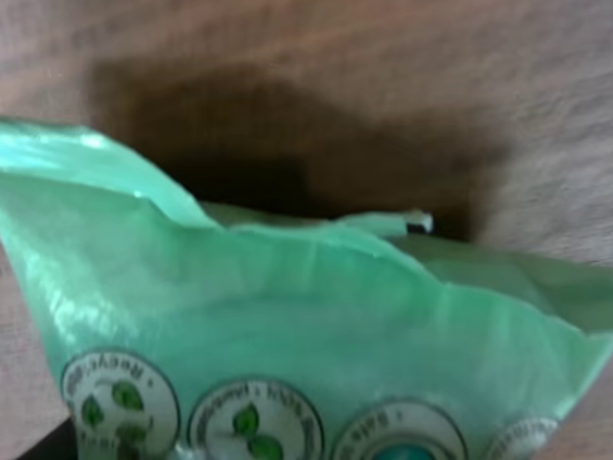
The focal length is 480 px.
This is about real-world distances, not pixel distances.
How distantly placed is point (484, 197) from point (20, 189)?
2.77 inches

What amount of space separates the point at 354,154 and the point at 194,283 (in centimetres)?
3.2

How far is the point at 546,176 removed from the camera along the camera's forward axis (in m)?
0.080

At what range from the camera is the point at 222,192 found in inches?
3.05

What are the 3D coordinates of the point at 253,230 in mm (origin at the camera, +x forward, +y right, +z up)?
(62, -7, 0)

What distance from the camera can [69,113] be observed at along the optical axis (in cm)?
6.9

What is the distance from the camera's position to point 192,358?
0.061 metres

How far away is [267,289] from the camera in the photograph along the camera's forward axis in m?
0.061

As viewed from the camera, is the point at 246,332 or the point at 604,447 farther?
the point at 604,447

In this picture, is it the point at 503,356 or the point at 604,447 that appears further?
the point at 604,447

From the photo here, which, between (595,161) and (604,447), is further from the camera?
(604,447)

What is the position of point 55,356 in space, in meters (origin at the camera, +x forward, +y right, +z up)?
(0.061, -0.032, -0.016)

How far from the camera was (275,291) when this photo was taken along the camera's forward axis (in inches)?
2.41

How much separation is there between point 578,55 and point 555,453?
92 millimetres

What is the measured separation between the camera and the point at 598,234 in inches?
3.41

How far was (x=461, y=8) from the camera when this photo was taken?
6.6 centimetres

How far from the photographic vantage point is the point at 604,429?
11.4 cm

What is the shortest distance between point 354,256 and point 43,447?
0.155 ft

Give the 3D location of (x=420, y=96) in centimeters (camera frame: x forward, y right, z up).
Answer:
(7.2, 1.7, 2.0)

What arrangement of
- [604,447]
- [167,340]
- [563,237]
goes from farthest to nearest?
[604,447], [563,237], [167,340]

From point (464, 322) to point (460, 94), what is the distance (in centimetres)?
3.3

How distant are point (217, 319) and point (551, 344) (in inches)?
1.64

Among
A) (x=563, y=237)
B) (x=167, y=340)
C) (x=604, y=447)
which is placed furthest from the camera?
(x=604, y=447)
